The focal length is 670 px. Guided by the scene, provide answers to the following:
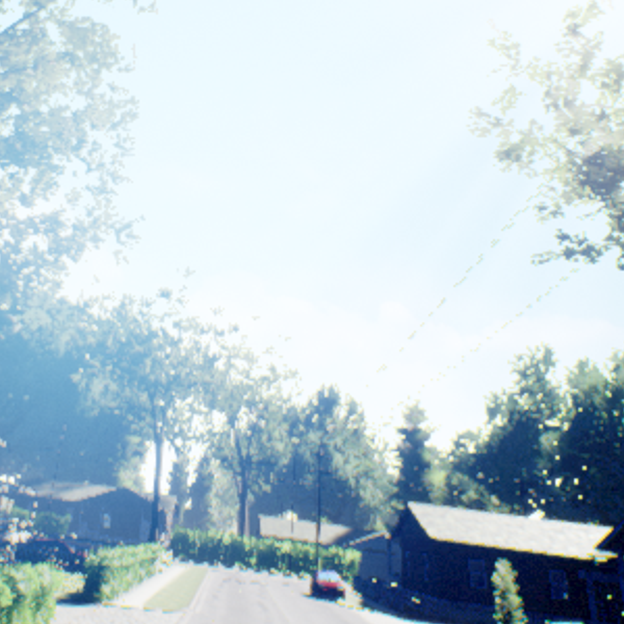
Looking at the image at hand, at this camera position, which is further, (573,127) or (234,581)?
(234,581)

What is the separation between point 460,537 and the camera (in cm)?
4988

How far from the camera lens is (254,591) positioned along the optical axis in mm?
48355

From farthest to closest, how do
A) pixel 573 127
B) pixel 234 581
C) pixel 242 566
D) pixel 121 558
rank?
1. pixel 242 566
2. pixel 234 581
3. pixel 121 558
4. pixel 573 127

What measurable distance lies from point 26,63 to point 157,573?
134 ft

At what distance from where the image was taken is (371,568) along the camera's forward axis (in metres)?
90.3

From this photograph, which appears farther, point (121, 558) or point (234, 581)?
point (234, 581)

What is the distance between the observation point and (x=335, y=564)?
80.1 meters

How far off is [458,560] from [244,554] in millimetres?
35055

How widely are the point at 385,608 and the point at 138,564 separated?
18.2 meters

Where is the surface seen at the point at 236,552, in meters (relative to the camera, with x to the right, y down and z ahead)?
(-9.26, 24.93, 79.15)

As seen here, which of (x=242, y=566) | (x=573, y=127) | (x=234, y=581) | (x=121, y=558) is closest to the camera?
(x=573, y=127)

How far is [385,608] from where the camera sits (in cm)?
4954

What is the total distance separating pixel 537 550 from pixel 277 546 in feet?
120

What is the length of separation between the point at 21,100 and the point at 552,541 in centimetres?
4616

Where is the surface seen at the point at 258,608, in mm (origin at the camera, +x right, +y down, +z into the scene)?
(-3248, 14447, 37903)

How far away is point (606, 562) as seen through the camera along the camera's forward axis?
146ft

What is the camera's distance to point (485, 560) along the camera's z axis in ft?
166

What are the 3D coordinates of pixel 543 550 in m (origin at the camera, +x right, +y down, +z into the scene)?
(13.88, 14.13, 50.08)

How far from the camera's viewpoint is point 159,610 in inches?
1185

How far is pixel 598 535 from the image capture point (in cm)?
5493

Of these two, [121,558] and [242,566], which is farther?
[242,566]

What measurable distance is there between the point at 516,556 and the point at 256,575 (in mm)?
26489
